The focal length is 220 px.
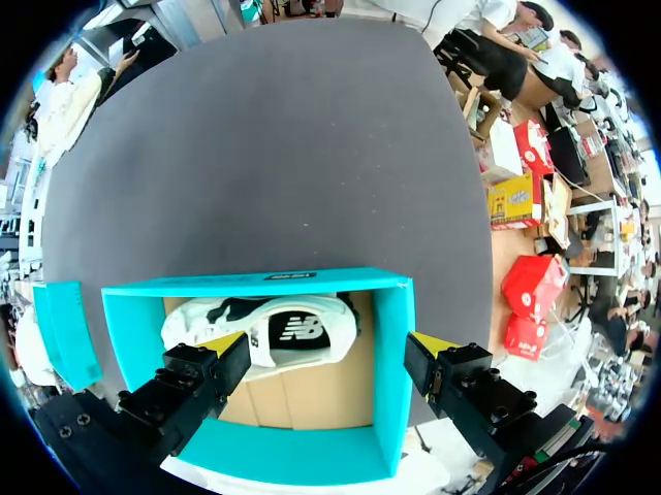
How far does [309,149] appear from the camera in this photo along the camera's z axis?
31.2cm

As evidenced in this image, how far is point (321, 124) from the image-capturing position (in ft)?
1.026

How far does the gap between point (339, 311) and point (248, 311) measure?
0.100 m

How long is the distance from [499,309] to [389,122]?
1388mm

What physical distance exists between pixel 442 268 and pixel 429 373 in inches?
10.97

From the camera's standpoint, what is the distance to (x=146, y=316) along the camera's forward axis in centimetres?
24.6

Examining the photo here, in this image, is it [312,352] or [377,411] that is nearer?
[312,352]

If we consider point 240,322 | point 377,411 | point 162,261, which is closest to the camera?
point 240,322

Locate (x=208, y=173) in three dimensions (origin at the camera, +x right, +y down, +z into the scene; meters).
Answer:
(-0.201, -0.131, 0.308)

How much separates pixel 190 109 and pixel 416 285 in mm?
540

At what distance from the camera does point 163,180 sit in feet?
1.006

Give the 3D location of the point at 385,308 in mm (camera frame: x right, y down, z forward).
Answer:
(66, 66, 242)

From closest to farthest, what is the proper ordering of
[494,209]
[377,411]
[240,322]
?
[240,322] → [377,411] → [494,209]

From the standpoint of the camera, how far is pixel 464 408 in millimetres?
44

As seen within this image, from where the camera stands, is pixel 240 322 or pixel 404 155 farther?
pixel 404 155

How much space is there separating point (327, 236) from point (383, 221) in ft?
0.280

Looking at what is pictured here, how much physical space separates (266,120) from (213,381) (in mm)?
373

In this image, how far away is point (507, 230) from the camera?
1.062 meters

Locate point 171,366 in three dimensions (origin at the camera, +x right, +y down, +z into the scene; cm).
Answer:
(-6.0, 4.4, 5.9)

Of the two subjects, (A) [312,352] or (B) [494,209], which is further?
(B) [494,209]

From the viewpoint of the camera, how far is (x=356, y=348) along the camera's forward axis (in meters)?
0.305

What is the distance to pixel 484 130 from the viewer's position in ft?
2.776

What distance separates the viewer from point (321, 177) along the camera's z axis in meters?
0.312
